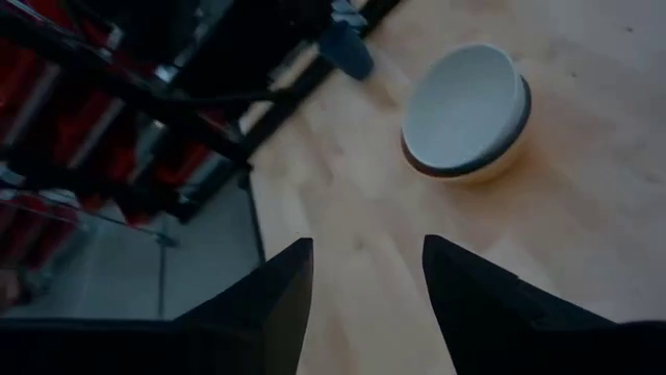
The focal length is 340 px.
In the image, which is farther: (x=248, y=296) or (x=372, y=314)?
(x=372, y=314)

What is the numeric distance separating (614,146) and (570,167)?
43mm

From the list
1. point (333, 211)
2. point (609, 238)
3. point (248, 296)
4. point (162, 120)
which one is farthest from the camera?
point (162, 120)

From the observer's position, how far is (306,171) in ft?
2.076

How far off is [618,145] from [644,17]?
15.8 centimetres

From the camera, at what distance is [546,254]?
352mm

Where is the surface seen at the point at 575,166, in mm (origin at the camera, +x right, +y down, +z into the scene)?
(260, -27, 365)

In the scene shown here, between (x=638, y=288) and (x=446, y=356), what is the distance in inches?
7.55

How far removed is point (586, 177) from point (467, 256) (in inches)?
14.06

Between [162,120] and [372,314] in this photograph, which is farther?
[162,120]

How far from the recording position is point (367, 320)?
449mm

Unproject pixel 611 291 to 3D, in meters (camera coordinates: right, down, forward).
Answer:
(0.255, 0.092, 0.311)

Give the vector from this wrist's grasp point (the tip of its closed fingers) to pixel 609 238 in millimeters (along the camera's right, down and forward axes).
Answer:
(254, 27, 217)

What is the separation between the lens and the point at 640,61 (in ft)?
1.191

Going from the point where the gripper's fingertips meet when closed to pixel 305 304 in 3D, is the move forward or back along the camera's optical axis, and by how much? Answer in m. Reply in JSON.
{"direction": "back", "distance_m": 0.023}

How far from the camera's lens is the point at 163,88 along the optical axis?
0.759 meters

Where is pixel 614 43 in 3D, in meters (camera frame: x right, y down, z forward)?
(0.320, -0.170, 0.386)

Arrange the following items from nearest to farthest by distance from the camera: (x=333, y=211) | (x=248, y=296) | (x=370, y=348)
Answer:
(x=248, y=296) → (x=370, y=348) → (x=333, y=211)

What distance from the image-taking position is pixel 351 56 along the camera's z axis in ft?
1.942

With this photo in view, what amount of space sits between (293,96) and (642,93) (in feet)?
1.884

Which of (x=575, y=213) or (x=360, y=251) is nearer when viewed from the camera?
(x=575, y=213)

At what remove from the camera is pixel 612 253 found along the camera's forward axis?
320 millimetres

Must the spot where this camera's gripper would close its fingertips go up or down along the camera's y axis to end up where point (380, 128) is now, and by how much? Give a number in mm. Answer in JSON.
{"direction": "up", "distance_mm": 121}

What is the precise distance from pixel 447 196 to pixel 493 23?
0.896ft

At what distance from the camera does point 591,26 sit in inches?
16.08

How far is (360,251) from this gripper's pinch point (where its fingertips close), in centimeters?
39.4

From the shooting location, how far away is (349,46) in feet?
1.912
